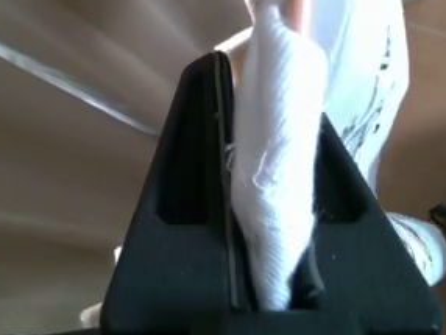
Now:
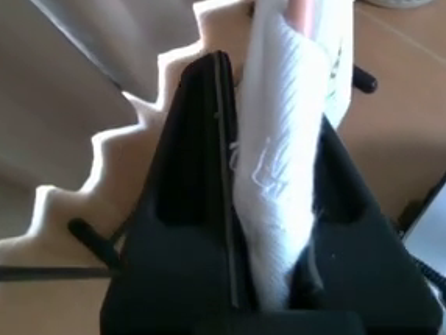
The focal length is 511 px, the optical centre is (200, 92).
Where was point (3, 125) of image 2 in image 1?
[70, 202]
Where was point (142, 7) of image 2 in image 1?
[166, 66]
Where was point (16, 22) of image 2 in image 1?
[60, 112]
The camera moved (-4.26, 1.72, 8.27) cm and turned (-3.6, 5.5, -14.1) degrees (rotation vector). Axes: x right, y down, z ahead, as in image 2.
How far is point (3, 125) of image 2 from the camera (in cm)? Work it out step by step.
Match in image 1: (70, 202)
Lens distortion: small
With the camera's turn undone = (70, 202) rotated by (3.6, -5.5, 14.1) degrees = (-1, 130)
Disparity in y = 130 - 125 = 5 px, too small to triangulate
Estimated depth ≈ 93.2 cm
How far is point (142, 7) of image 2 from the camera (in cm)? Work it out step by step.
Match in image 1: (166, 66)
Lens distortion: small
With the camera's turn undone = (166, 66) rotated by (3.6, -5.5, 14.1) degrees = (128, 20)
Disparity in x = 128 - 142 = -14 px
Pixels from centre = 128 - 200 = -72 px
Depth = (focal length · move right - pixels from centre · move ahead) / disparity = (511 · (-4.26) - (-72) · 8.27) / (-14) = (-2176.86 - (-595.44)) / (-14) = -1581.42 / (-14) = 113.0 cm
